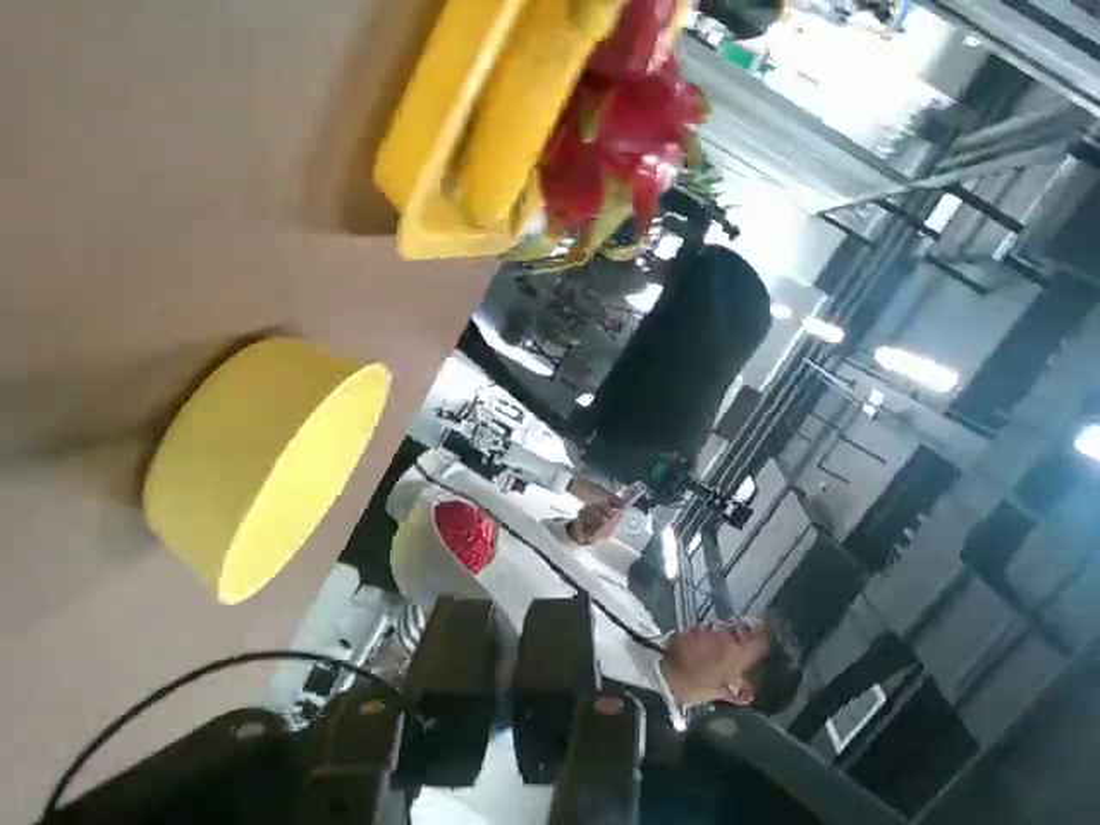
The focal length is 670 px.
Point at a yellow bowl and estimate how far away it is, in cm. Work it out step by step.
Location: (262, 447)
Edges: (181, 559), (329, 357)
Size in pixels = √((329 - 181)² + (559 - 357)²) = 250 px
Real size ≈ 9.6 cm
Distance = focal length × real size / size in pixels = 670 × 9.6 / 250 = 25.7 cm
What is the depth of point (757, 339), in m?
1.221
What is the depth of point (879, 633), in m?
4.109
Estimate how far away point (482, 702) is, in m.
0.109
